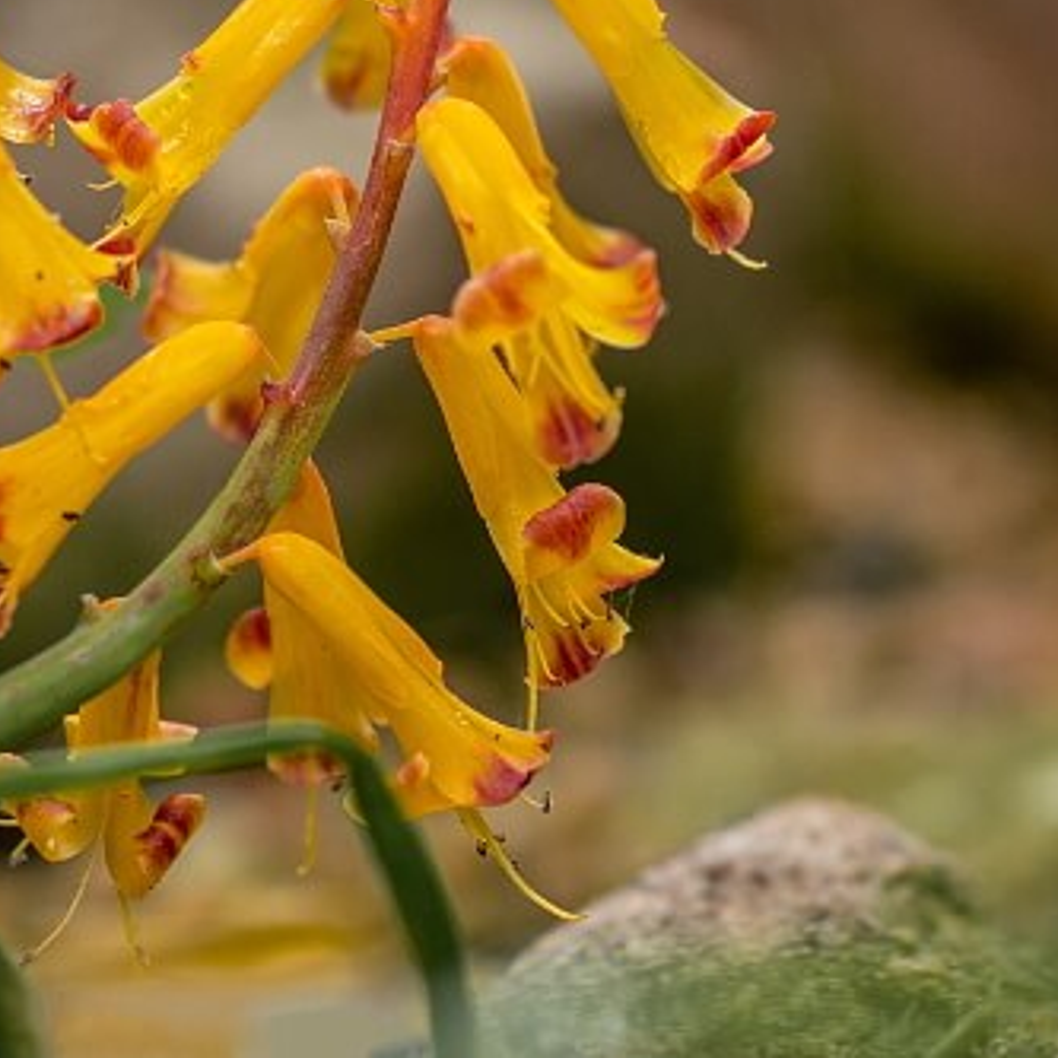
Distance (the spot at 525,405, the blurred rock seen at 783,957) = 5 centimeters
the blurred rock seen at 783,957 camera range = 42 centimeters
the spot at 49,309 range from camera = 40 centimeters
